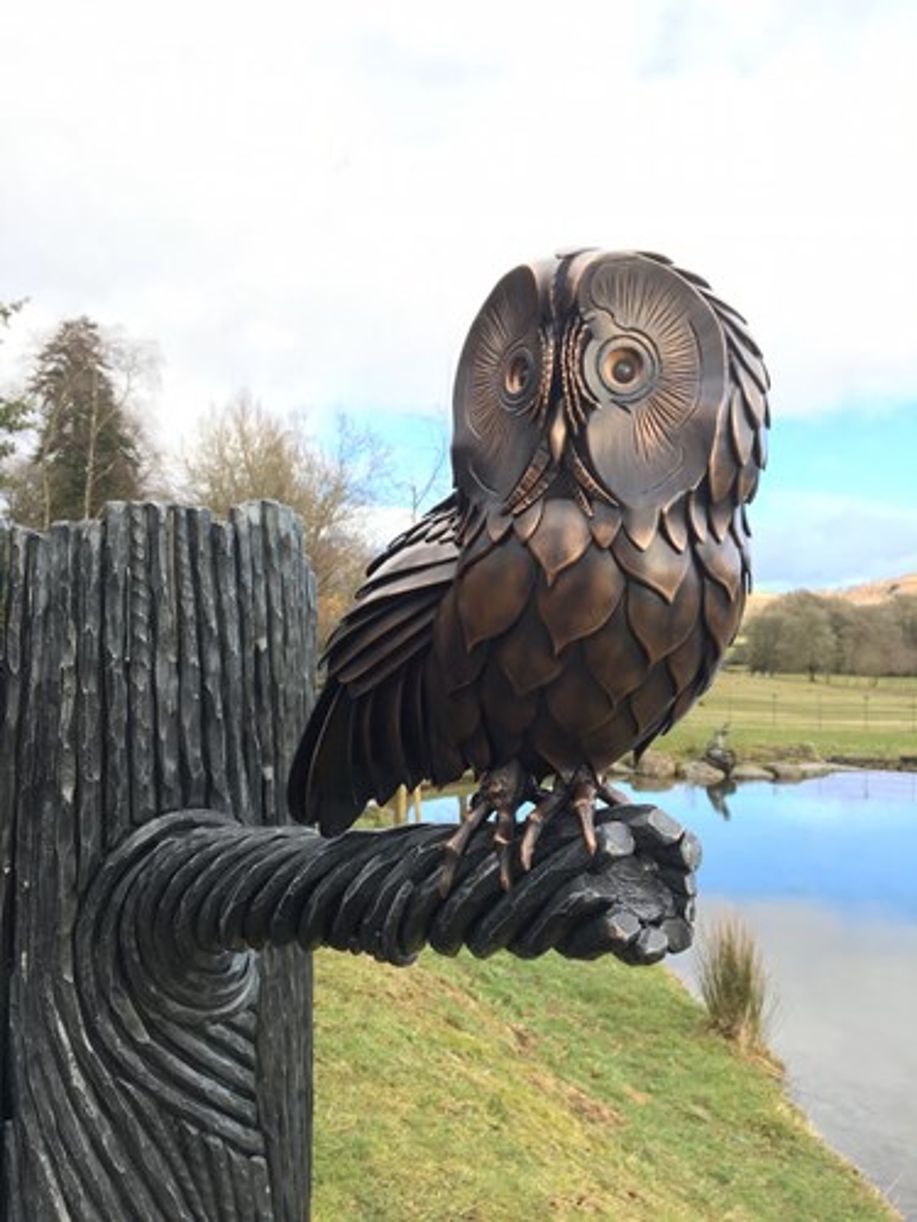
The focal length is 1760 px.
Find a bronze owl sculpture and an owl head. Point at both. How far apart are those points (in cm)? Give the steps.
Bronze owl sculpture: at (553, 553), depth ≈ 136.8 cm
Owl head: at (607, 384), depth ≈ 137.7 cm
Difference in the image plane ≈ 13.9 cm
Depth difference = 137.7 - 136.8 = 0.9 cm
Distance = √(difference in the image plane² + depth difference²) = √(13.9² + 0.9²) = 13.9 cm
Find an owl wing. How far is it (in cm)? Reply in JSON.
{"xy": [377, 680], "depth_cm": 152.2}
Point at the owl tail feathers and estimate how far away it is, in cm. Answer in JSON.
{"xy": [326, 768], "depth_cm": 157.7}
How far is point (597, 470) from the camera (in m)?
1.37
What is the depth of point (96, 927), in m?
1.76
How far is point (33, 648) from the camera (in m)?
1.81
